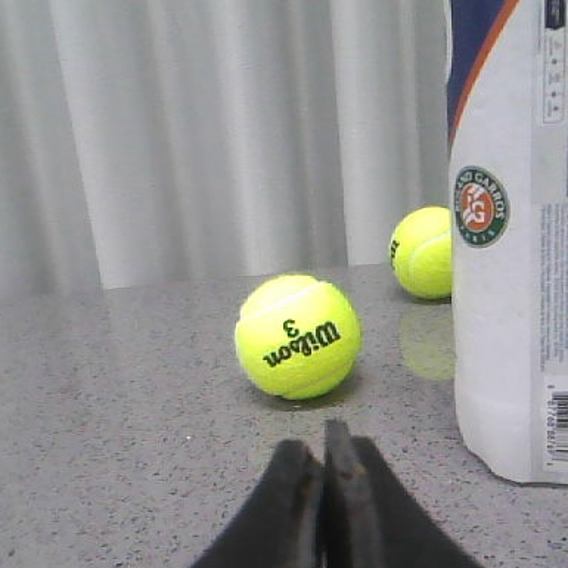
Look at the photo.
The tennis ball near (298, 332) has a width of 7 centimetres.
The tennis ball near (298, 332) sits 37 centimetres from the camera.
